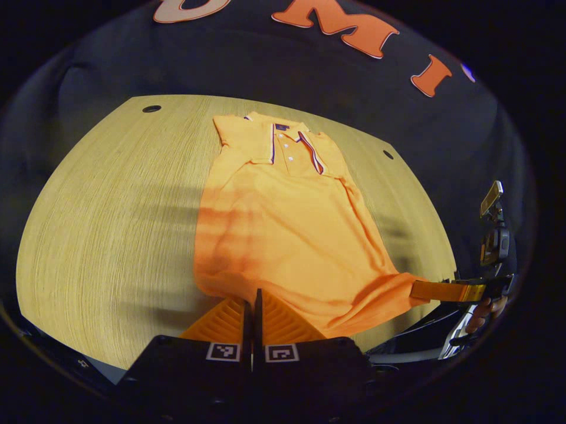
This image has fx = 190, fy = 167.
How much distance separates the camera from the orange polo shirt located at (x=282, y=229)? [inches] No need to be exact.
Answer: 10 inches
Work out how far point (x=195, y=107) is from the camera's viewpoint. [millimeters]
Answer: 420 millimeters
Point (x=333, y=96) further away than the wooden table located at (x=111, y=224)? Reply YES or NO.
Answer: YES
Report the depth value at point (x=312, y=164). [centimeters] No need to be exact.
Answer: 39 centimeters
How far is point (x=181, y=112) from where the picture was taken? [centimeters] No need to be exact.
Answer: 39 centimeters
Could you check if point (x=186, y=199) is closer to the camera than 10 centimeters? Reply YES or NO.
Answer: NO
